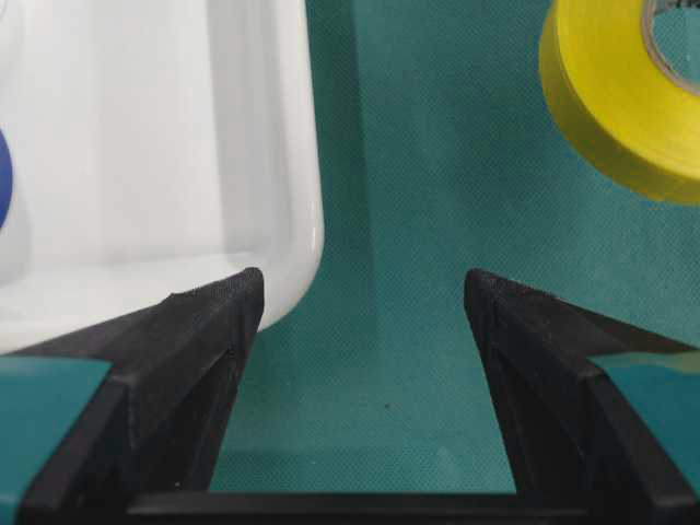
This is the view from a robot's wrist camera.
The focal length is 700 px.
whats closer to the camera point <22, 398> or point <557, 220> point <22, 398>
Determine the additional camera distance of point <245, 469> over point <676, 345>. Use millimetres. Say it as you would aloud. one hundred forty-one millimetres
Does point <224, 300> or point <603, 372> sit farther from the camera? point <224, 300>
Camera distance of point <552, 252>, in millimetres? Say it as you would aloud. two hundred thirty-eight millimetres
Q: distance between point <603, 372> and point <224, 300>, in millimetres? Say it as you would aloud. seventy-five millimetres
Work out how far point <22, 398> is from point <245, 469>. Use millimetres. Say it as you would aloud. one hundred sixty-four millimetres
